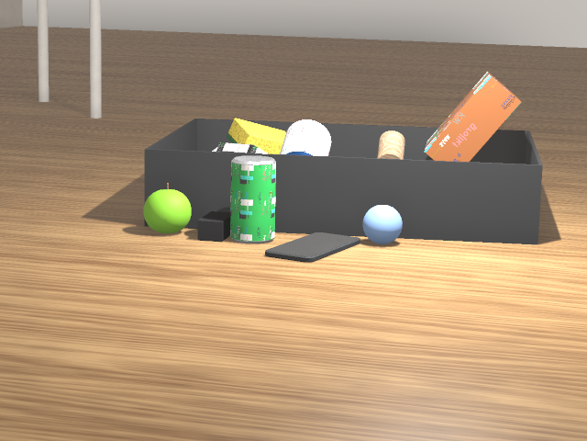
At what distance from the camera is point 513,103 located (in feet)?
6.991

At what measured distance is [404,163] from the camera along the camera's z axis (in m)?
2.026

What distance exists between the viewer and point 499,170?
6.596 ft

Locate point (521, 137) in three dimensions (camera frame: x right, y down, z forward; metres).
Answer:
(0.402, -0.146, 2.390)

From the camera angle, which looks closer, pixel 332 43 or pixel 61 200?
pixel 61 200

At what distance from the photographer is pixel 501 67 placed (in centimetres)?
517.6

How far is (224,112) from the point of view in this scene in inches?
140.38

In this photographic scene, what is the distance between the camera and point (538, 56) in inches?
227.58

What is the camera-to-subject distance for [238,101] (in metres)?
3.830

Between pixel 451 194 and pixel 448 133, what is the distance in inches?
6.23

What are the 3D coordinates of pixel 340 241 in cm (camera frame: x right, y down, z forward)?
(6.9, 3.0, 198.1)

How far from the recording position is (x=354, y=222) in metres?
2.052

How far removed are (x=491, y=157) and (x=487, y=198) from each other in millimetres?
395

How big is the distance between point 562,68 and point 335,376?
4.013 meters

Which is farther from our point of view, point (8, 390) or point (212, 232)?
point (212, 232)

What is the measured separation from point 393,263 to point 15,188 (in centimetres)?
81.7
